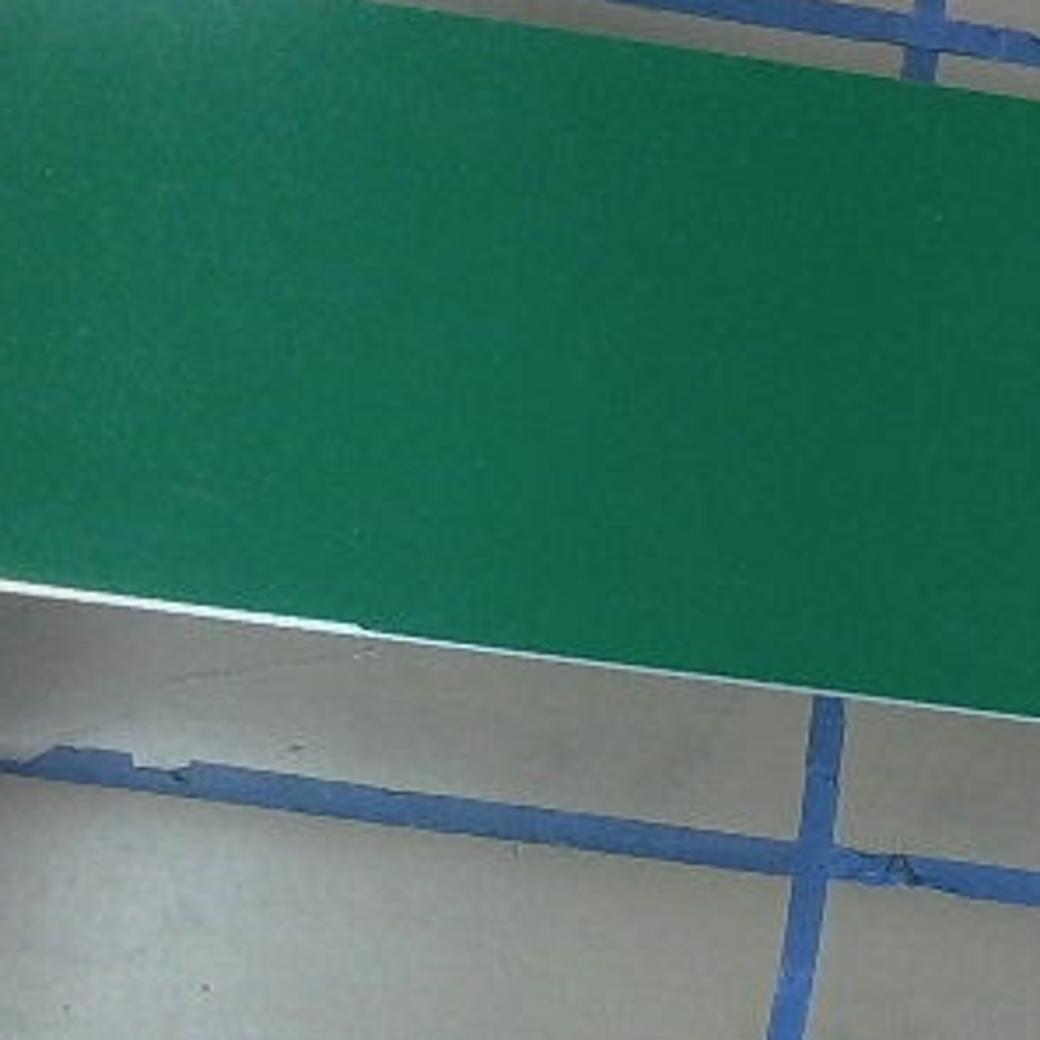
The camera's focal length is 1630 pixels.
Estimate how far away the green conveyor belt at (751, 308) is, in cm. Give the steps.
Actual size ≈ 14.6 cm
Edges: (705, 670), (783, 69)
Apparent size = √((783 − 705)² + (670 − 69)²) = 606 px
Distance from the camera = focal length × actual size / apparent size = 1630 × 14.6 / 606 = 39.3 cm
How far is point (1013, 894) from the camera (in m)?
0.467
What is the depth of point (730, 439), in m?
0.392
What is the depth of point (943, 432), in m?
0.395
